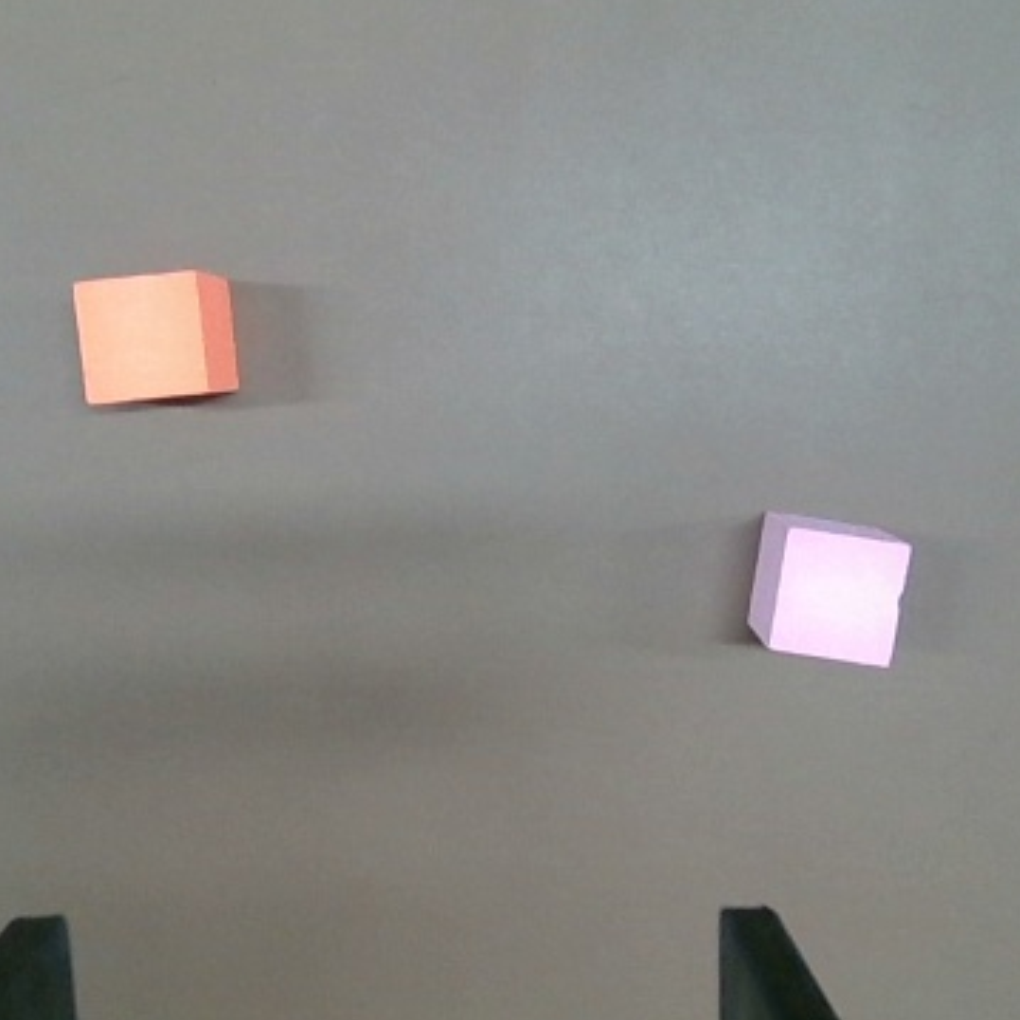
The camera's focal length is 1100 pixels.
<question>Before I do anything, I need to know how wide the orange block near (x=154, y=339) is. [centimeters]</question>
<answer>7.5</answer>
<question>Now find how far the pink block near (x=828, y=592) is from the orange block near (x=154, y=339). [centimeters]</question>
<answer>34.7</answer>
